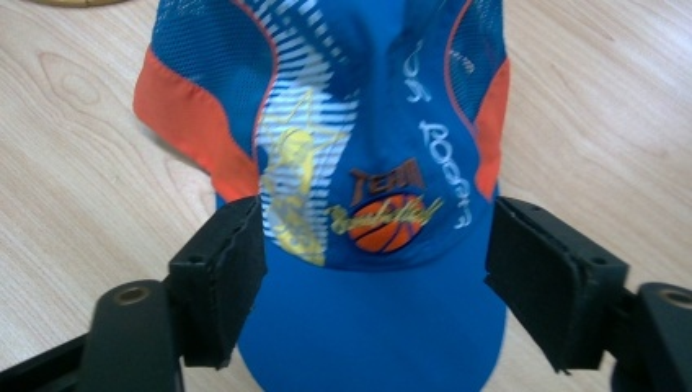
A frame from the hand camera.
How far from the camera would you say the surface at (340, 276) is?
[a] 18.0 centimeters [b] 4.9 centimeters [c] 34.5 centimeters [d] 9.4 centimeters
a
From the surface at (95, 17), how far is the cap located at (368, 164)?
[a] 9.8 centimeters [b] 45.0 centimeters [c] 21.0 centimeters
c
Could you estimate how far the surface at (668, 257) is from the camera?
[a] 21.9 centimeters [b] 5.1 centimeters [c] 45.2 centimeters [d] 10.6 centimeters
a
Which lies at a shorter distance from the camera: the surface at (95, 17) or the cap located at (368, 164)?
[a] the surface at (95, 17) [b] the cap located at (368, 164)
b
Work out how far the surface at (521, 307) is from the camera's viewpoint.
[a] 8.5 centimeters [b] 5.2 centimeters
a
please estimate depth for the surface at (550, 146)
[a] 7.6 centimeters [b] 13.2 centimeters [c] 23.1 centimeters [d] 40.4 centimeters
c
